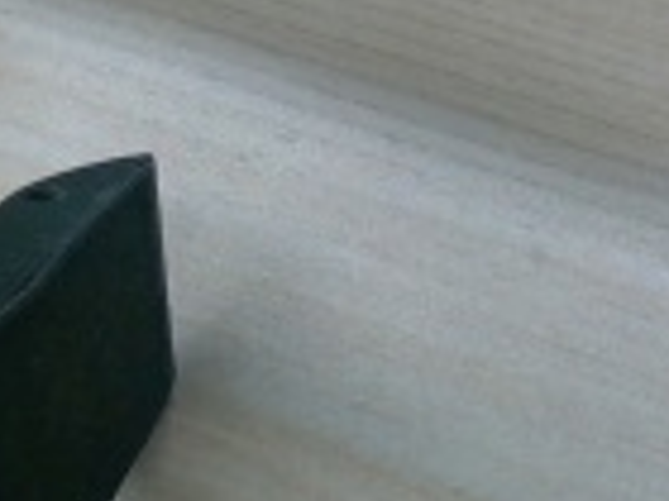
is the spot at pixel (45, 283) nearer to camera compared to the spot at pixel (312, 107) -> yes
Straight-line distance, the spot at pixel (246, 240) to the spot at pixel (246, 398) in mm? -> 17
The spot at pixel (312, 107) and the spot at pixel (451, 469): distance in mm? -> 42
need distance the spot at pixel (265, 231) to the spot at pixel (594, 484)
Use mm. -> 42
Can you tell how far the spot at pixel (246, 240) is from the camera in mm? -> 111
